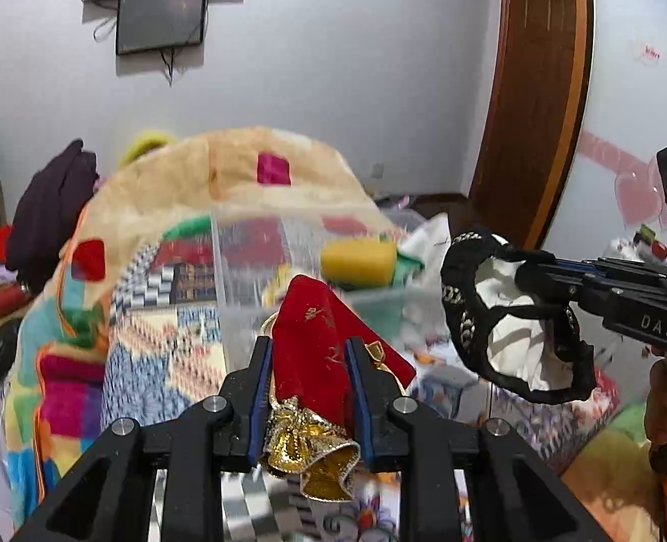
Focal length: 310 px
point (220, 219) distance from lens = 51.1 cm
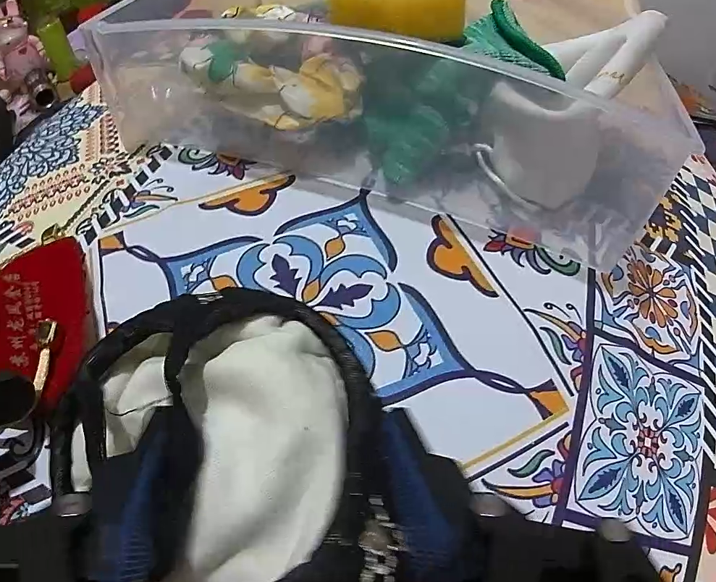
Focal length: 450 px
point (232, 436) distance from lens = 10.5 cm
